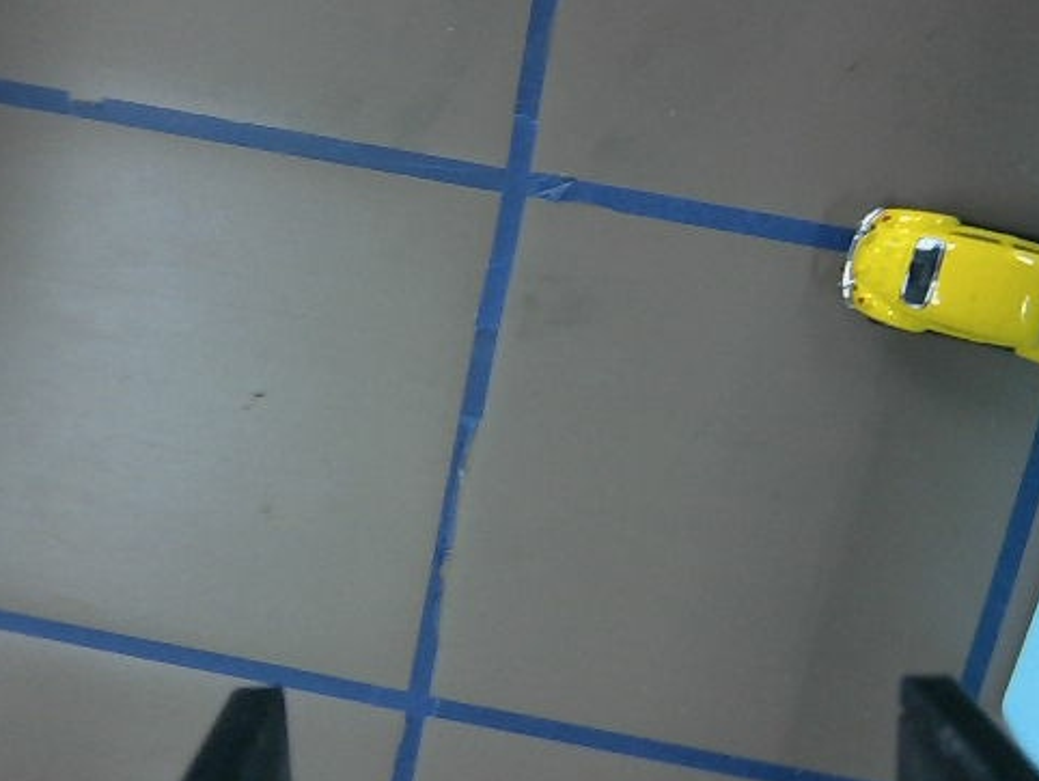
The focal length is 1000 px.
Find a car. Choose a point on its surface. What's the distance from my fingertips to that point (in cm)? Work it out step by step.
Where the fingertips would meet: at (586, 702), depth ≈ 16.0 cm
Car: at (923, 270), depth ≈ 37.9 cm
Ahead = object depth - fingertip depth = 37.9 - 16.0 = 21.9 cm
Right of the fingertips ≈ 14.3 cm
Down from the fingertips ≈ -8.4 cm
Total distance = √(ahead² + right² + down²) = √(21.9² + 14.3² + (-8.4)²) = 27.5 cm
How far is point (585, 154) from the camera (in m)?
0.409
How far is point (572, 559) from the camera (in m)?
0.443
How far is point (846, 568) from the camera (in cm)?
43.6
